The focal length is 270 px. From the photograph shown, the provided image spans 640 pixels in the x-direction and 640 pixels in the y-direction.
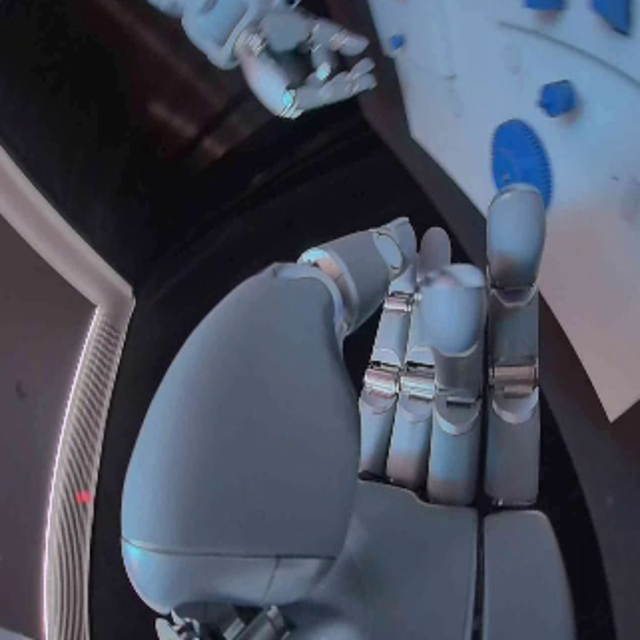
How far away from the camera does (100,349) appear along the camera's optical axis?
1.205m

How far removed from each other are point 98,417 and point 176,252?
77.3 cm

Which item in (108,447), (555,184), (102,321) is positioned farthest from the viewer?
(102,321)

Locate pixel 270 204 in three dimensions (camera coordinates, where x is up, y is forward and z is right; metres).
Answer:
(0.381, 1.081, -0.207)

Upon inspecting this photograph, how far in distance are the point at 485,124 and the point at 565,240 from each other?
108mm

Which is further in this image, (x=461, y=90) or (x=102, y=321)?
(x=102, y=321)

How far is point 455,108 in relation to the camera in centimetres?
22.9

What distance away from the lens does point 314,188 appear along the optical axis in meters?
1.013

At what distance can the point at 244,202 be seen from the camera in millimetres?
1163

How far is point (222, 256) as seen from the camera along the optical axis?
1.086m

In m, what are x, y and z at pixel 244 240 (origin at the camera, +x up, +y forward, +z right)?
(0.258, 1.065, -0.307)

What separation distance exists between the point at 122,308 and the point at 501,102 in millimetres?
1762

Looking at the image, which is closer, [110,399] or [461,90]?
[461,90]

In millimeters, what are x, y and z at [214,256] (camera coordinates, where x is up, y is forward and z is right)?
(219, 1116, -454)

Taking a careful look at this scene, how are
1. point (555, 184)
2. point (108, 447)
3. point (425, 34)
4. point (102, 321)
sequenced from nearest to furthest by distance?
point (555, 184), point (425, 34), point (108, 447), point (102, 321)

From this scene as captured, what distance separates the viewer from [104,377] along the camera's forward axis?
1.156 m

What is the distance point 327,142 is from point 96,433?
1.491 metres

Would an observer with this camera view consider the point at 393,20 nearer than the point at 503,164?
No

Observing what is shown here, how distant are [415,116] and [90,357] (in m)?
1.617

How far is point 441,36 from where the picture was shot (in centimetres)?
17.9

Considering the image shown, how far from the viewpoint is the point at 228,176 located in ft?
3.672

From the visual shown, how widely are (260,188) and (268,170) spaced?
73 millimetres

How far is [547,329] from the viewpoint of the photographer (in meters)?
0.208
